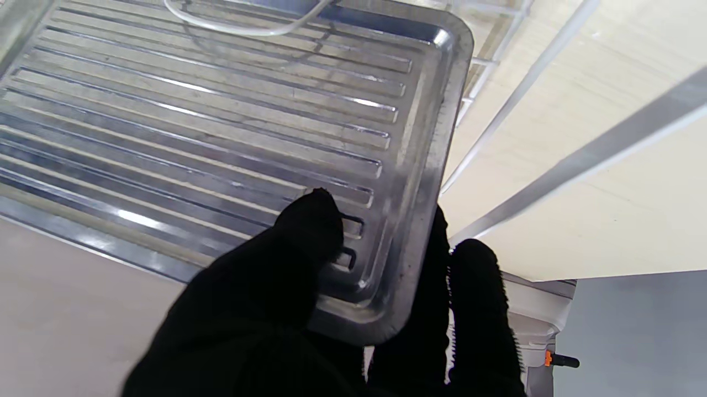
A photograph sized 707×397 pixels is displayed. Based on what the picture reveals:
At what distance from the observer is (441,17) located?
127mm

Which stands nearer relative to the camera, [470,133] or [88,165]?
[88,165]

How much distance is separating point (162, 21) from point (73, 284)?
42.4 centimetres

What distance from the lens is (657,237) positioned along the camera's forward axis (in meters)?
0.294

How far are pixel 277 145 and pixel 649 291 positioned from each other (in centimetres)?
77.0

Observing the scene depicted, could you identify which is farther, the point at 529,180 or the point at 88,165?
the point at 529,180

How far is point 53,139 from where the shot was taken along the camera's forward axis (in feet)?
0.441

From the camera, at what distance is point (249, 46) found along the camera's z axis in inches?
5.43

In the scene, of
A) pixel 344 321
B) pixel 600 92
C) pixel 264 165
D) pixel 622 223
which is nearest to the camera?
pixel 344 321

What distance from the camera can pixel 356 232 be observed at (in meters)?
0.113

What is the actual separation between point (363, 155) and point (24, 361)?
516mm

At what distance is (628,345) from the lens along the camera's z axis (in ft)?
1.745

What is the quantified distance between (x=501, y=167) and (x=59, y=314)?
55.7 centimetres

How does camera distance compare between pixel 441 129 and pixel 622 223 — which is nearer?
pixel 441 129

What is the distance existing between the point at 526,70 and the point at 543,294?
0.459m

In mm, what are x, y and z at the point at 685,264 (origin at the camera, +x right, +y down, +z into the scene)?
(380, 66, 324)

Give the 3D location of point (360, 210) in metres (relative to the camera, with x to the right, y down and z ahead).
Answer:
(0.008, 0.002, 0.115)

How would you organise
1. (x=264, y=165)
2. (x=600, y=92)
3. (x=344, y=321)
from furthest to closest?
(x=600, y=92), (x=264, y=165), (x=344, y=321)

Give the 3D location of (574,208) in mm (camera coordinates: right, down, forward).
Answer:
(229, 3, 293)

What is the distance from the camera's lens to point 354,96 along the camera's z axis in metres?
0.127

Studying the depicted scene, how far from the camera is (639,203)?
256mm

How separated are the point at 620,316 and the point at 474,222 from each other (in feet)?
1.415

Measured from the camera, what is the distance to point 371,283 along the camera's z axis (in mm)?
107
